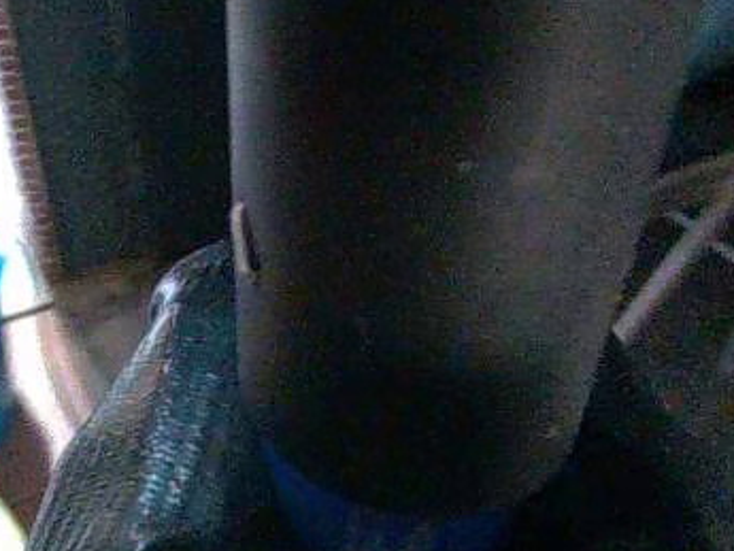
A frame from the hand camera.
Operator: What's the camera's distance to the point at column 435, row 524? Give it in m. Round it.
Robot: 0.06
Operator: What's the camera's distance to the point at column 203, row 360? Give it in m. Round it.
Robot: 0.07
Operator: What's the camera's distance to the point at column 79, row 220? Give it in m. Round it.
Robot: 1.12
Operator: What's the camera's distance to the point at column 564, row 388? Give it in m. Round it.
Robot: 0.06
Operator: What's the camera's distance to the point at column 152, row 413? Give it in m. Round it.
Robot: 0.06
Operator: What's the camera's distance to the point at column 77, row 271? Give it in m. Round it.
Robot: 1.18
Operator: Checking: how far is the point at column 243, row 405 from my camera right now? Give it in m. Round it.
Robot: 0.07
